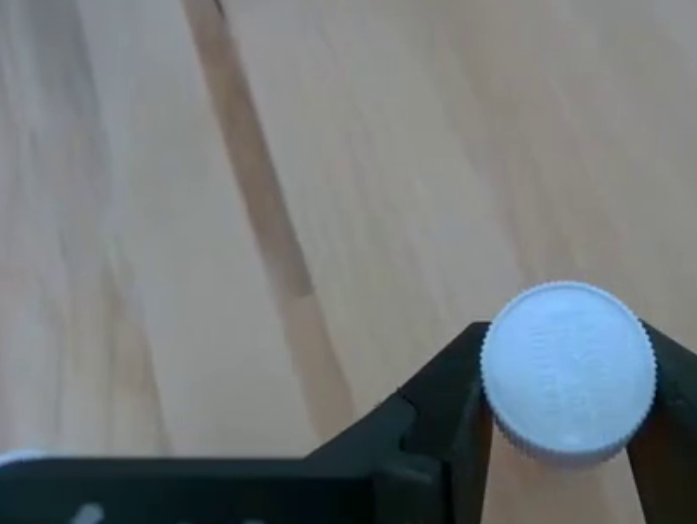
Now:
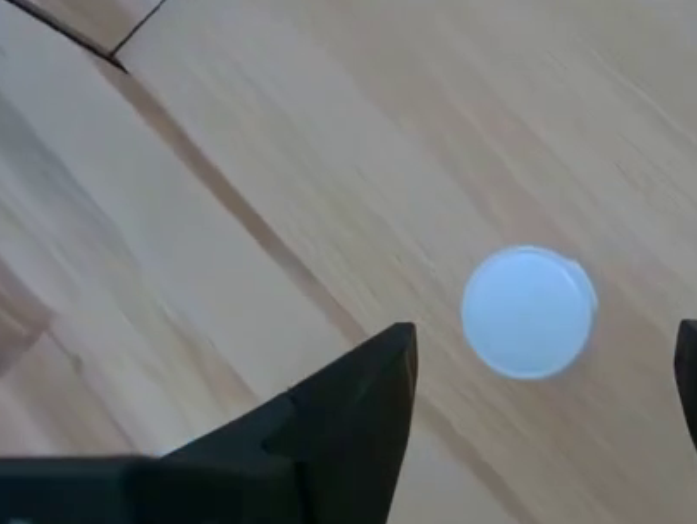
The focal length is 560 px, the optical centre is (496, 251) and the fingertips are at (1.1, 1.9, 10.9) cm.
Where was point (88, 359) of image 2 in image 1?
out of view
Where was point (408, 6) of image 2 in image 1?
[528, 59]
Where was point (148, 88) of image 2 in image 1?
[233, 32]
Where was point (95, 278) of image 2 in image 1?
[53, 190]
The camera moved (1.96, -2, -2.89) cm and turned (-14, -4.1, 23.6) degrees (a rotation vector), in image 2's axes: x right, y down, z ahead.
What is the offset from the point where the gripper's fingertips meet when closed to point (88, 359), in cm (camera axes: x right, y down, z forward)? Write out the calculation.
In image 1: out of view, so can't triangulate
Depth by eye ≈ 24.8 cm
Right of the camera ≈ -18.3 cm
Down from the camera ≈ 4.8 cm
From the fingertips = (right, down, depth) − fingertips = (-18.3, 4.8, 24.8) − (1.1, 1.9, 10.9) = (-19.4, 2.9, 13.9) cm
Between the fingers? no
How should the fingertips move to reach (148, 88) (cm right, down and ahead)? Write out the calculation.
In image 1: (233, 32)
Lens distortion: small
Without the rotation = (233, 32) rotated by (14, 4.1, -23.6) degrees = (157, 3)
Parallax in y = 3 − 88 = -85 px
Pixels from centre = 3 − 251 = -248 px
Depth = (focal length × move down − pixels from centre × move ahead) ÷ parallax = (560 × (-2) − (-248) × (-2.89)) ÷ (-85) = (-1120 − 716.72) ÷ (-85) = -1836.72 ÷ (-85) = 21.6 cm
Right of the camera ≈ -13.6 cm
Down from the camera ≈ -6.4 cm
From the fingertips = (right, down, depth) − fingertips = (-13.6, -6.4, 21.6) − (1.1, 1.9, 10.9) = (-14.7, -8.3, 10.7) cm
Between the fingers? no
